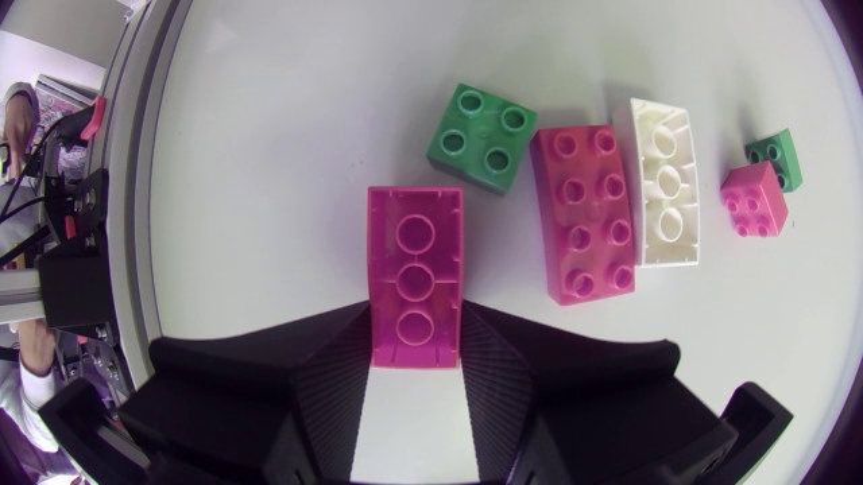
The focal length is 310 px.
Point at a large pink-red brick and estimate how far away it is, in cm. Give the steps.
Location: (414, 270)
Opposite edges: (367, 277), (463, 277)
Span in the image = 463 - 367 = 96 px
Physical span: about 3.3 cm
Distance from the camera = focal length * physical span / span in the image = 310 * 3.3 / 96 = 10.7 cm
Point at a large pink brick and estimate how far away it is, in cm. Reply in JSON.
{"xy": [584, 213], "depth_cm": 9.4}
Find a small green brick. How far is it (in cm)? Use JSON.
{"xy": [482, 138], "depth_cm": 10.2}
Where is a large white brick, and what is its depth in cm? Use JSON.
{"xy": [664, 182], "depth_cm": 8.8}
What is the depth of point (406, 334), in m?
0.10
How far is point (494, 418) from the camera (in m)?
0.07
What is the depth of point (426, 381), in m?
0.12
